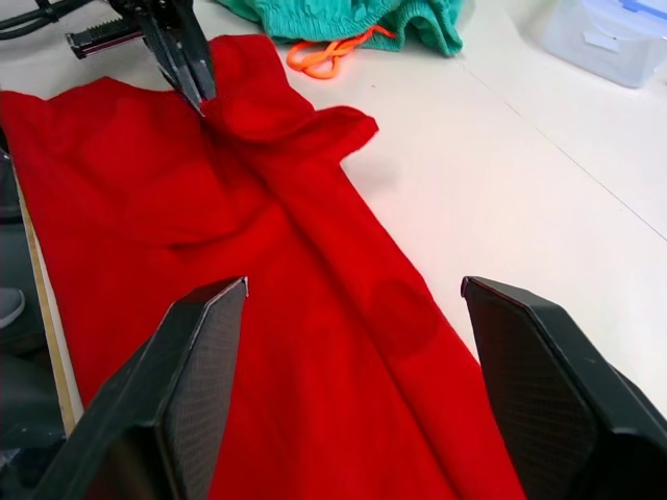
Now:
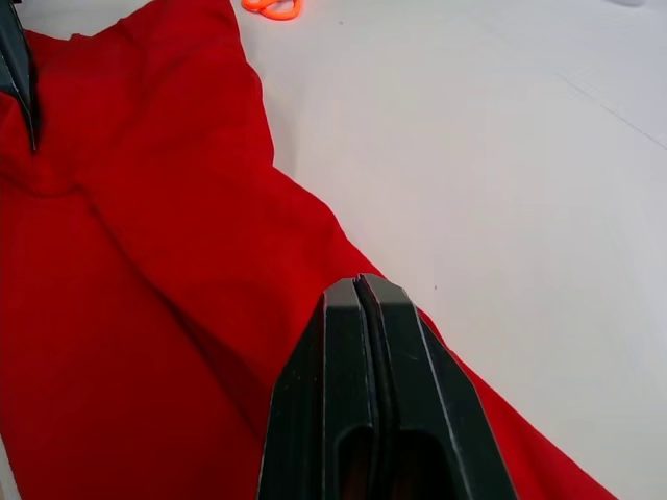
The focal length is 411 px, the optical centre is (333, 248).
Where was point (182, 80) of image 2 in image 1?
[241, 138]
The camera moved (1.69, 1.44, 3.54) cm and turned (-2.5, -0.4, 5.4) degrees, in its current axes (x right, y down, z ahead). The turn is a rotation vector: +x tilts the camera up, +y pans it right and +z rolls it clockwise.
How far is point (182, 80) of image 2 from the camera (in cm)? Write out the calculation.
Same point in image 1: (241, 138)
Lens distortion: small
With the camera's turn undone = (241, 138) rotated by (2.5, 0.4, -5.4) degrees = (232, 128)
Shift in x = 232 − 182 = 50 px
Pixels from centre = 232 − 333 = -101 px
Depth = (focal length × move right − pixels from centre × move ahead) ÷ shift = (411 × 1.69 − (-101) × 3.54) ÷ 50 = (694.59 − (-357.54)) ÷ 50 = 1052.13 ÷ 50 = 21.0 cm
